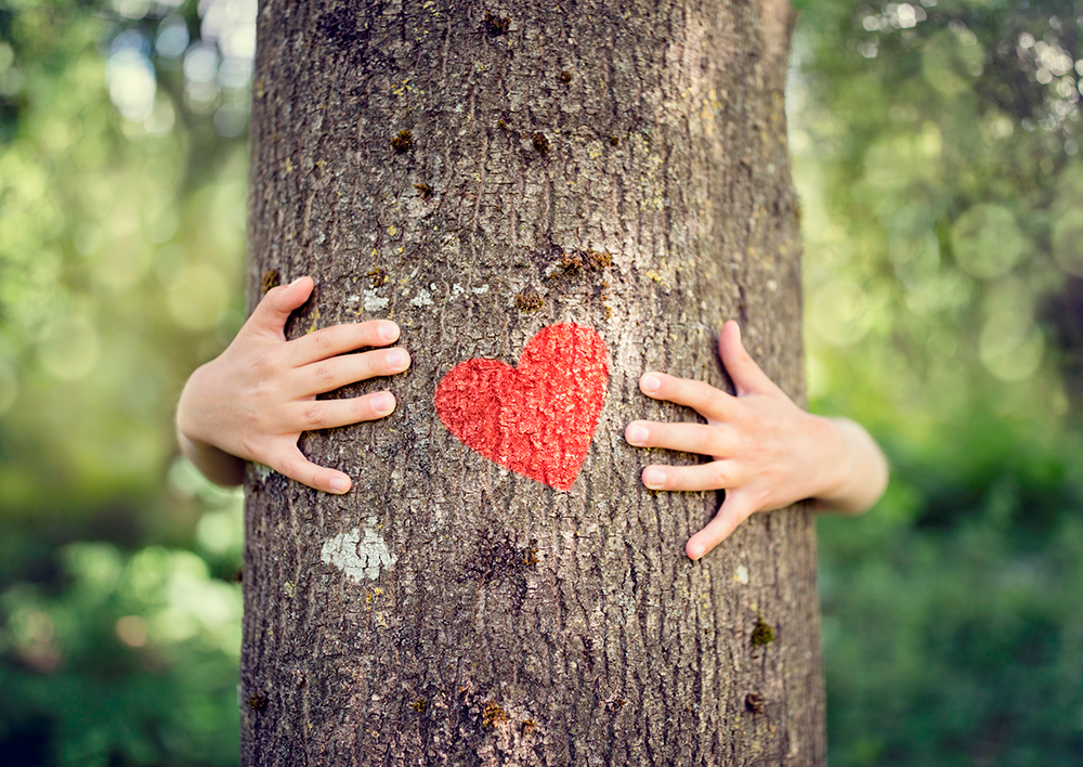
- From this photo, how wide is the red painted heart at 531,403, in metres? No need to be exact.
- 0.12 metres
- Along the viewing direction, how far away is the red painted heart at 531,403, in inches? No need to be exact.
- 22 inches
